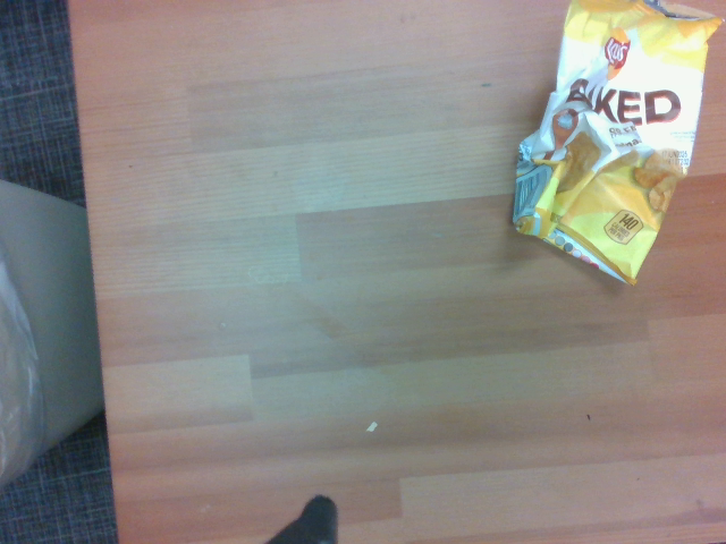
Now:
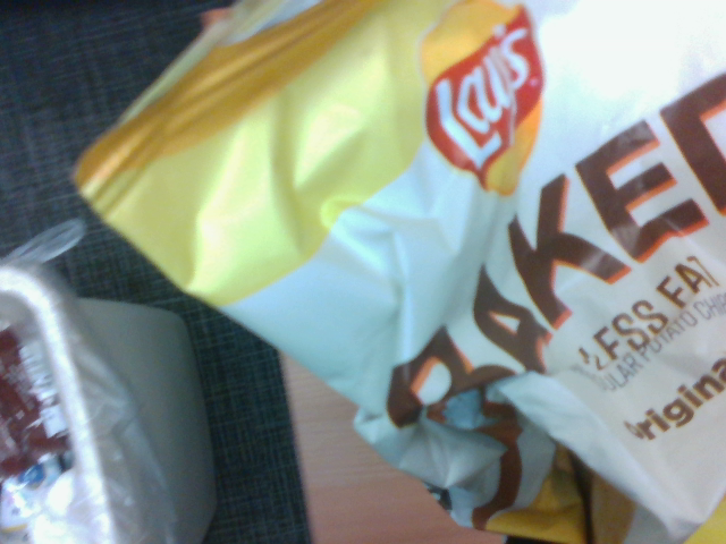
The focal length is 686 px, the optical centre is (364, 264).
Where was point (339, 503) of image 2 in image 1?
[100, 310]
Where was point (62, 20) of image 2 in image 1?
out of view
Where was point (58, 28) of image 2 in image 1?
out of view
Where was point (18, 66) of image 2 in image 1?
out of view
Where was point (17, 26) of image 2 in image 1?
out of view
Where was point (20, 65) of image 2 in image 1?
out of view
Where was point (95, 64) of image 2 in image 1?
out of view
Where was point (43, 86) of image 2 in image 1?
out of view
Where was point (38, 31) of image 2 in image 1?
out of view
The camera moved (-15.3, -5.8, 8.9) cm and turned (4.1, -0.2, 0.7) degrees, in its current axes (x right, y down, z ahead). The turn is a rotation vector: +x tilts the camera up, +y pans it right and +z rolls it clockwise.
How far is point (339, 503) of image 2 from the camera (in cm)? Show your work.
Match in image 1: (100, 310)
Lens distortion: small
Corrected for the turn = (100, 310) rotated by (-4.1, 0.2, -0.7) degrees = (102, 363)
Shift in x = 102 - 339 = -237 px
Pixels from centre = 102 - 364 = -262 px
Depth = (focal length · move right - pixels from centre · move ahead) / shift = (686 · (-15.3) - (-262) · 8.9) / (-237) = (-10495.8 - (-2331.8)) / (-237) = -8164 / (-237) = 34.4 cm
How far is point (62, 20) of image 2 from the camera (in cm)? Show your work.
Match in image 1: out of view, so can't triangulate
Depth by eye ≈ 117.7 cm
